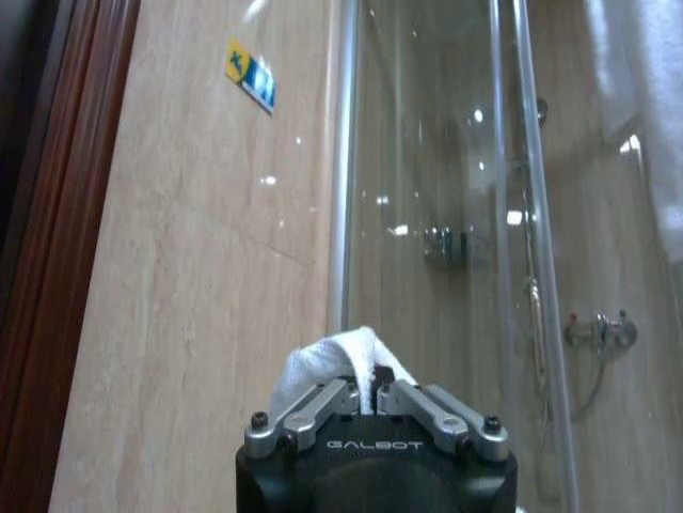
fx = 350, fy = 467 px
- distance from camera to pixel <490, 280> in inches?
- 26.1 in, roughly.
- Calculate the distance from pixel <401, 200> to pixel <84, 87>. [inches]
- It's about 23.6 in.
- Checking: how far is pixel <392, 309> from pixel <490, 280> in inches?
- approx 8.1 in
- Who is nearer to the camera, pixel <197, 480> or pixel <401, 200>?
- Pixel <197, 480> is in front.
